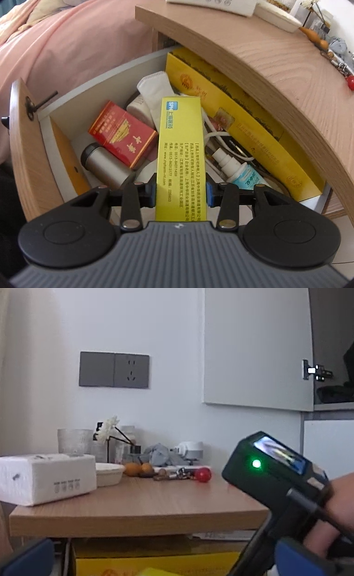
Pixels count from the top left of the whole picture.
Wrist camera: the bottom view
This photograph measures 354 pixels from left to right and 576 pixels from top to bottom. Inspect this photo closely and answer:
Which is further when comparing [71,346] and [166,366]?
[166,366]

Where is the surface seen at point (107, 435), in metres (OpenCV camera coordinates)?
(-0.153, 0.007, 0.740)

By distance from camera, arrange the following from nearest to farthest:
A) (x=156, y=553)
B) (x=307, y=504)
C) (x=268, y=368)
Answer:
(x=307, y=504), (x=156, y=553), (x=268, y=368)

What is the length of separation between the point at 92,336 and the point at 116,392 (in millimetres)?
157

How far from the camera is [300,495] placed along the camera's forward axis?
22.2 cm

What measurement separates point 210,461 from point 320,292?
0.664 metres

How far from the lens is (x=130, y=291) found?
844 mm

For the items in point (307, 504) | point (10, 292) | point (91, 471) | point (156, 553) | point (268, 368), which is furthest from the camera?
point (268, 368)

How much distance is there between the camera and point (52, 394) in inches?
31.07

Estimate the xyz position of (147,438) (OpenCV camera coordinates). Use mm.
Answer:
(-76, 17, 862)

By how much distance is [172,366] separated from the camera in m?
0.880

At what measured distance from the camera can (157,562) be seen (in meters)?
0.406

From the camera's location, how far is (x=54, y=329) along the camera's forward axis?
78.8 centimetres

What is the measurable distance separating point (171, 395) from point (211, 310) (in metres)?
0.259

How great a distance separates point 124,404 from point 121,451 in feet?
0.419

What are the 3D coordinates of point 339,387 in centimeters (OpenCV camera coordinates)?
(47.8, -13.7, 92.3)

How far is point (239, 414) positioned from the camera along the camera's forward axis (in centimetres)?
93.7

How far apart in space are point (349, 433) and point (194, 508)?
57.0 centimetres

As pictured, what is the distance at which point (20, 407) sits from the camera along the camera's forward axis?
76.3cm

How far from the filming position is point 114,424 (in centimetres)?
73.6

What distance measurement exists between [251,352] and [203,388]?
0.583 feet

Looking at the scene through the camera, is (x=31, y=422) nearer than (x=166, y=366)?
Yes

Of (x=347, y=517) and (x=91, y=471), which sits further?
(x=91, y=471)
